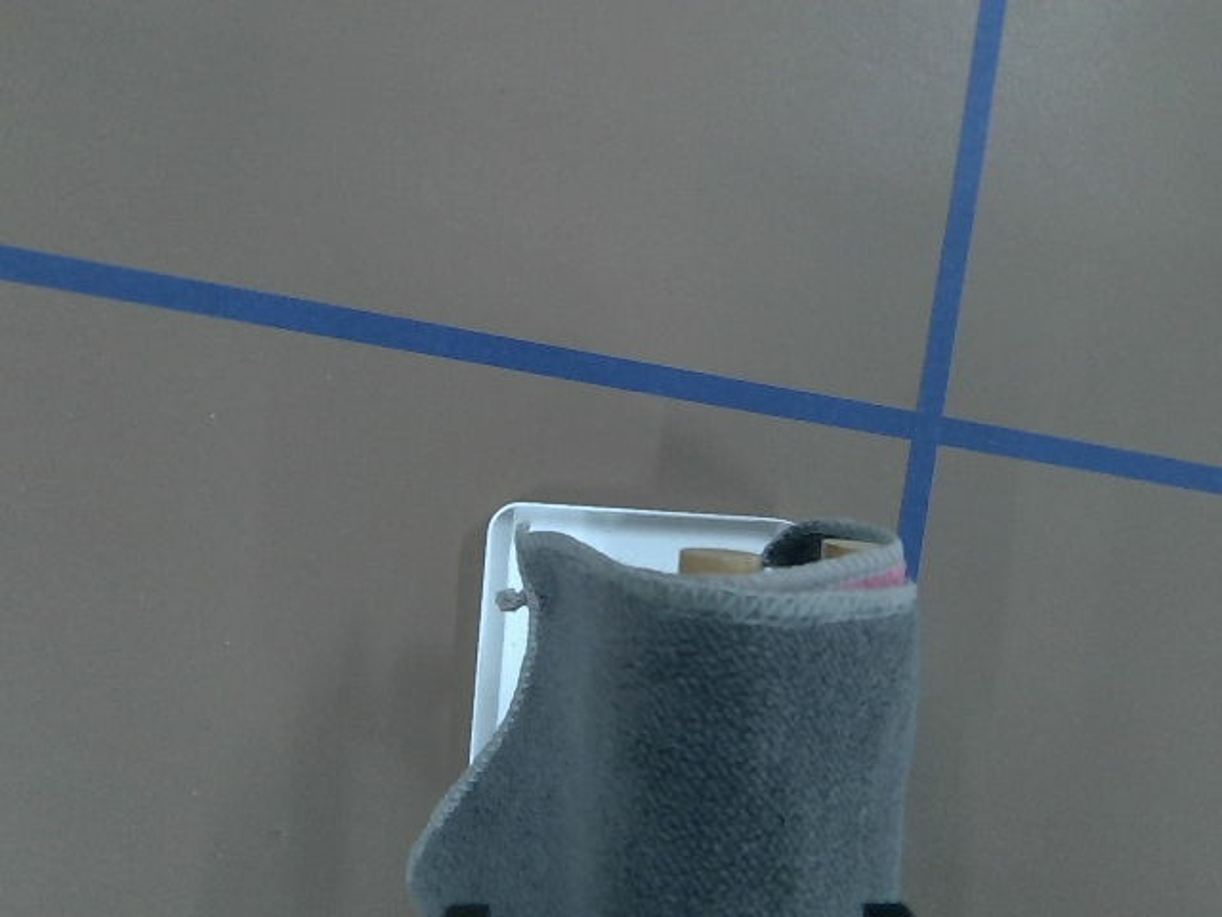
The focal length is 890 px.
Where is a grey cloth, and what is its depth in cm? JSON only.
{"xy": [697, 753], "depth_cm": 15.7}
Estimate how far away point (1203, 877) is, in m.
0.335
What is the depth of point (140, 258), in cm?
26.1
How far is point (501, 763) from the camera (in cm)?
19.7
